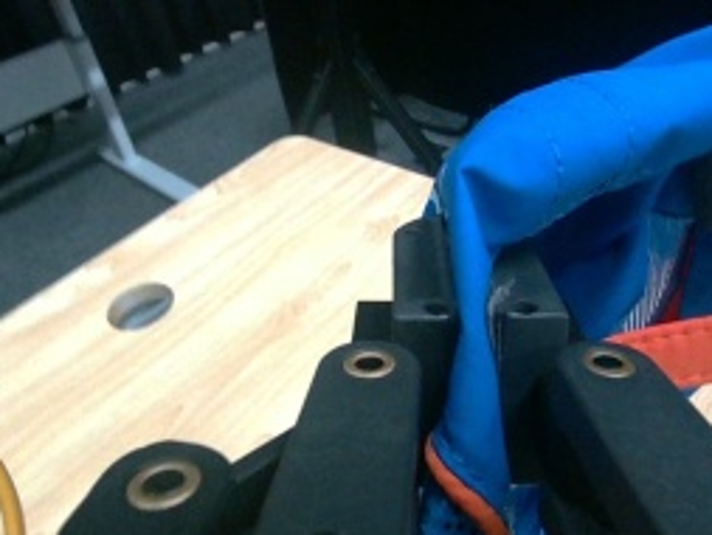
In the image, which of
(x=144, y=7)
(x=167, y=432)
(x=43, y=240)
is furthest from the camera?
(x=144, y=7)

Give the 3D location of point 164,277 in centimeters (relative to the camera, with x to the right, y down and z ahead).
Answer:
(-15.2, 0.7, 49.9)

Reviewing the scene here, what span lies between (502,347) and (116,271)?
0.48 meters

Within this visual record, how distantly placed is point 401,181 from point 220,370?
0.24 meters

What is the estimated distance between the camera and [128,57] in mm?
2200

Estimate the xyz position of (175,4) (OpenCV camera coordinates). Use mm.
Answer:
(-654, -962, 2242)

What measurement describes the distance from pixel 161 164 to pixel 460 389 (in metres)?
1.89

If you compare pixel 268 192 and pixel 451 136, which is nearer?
pixel 268 192

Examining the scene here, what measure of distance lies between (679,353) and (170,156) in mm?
1915

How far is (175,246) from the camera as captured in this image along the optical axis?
1.735 ft

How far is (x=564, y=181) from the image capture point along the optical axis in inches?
3.18

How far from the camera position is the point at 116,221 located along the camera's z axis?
1.66 metres

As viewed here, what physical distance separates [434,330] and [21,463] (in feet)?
1.27

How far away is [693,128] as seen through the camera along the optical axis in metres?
0.09

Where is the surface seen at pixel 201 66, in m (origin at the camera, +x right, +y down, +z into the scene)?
(-0.595, -0.781, 2.384)

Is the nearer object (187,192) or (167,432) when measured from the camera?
(167,432)

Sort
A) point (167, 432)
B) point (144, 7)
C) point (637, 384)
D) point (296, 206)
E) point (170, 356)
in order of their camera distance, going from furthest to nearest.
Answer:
point (144, 7), point (296, 206), point (170, 356), point (167, 432), point (637, 384)

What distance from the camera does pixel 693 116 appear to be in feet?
0.30

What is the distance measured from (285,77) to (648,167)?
1.57 meters

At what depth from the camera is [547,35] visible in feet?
4.17

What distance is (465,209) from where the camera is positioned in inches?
3.40

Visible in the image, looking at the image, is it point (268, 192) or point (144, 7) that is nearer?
point (268, 192)

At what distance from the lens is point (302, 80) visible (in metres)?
1.59
